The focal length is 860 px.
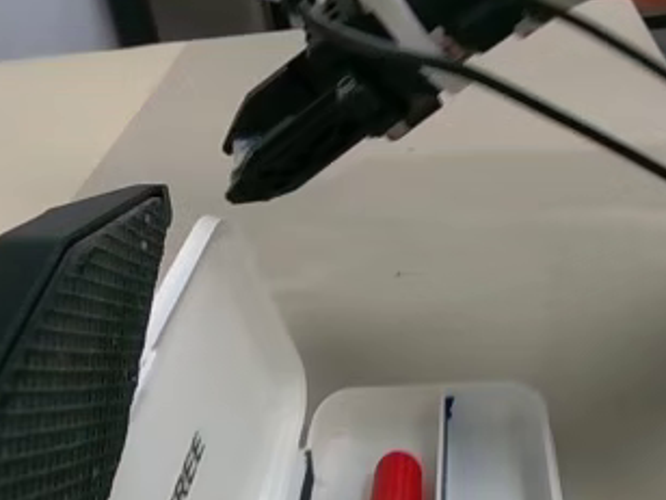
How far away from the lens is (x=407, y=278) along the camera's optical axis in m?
0.409

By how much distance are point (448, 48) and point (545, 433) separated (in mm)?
147

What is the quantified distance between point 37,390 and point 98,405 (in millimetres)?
14

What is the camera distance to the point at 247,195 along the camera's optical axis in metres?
0.349

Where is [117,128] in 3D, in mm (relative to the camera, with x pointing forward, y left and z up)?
(648, 160, 91)

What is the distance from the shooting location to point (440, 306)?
1.269ft

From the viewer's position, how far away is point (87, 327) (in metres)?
0.080

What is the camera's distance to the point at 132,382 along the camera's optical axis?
95mm

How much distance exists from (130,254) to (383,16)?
0.790 ft

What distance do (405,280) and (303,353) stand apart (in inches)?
2.57

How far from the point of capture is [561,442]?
30.5 centimetres

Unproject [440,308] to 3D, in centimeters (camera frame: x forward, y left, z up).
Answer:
(38.5, -4.8, -2.6)

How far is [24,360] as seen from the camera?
0.068 metres

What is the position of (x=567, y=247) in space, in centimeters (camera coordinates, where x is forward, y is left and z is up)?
(40.8, -11.3, 0.1)

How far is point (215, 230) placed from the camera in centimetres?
26.4

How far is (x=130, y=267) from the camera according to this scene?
92mm
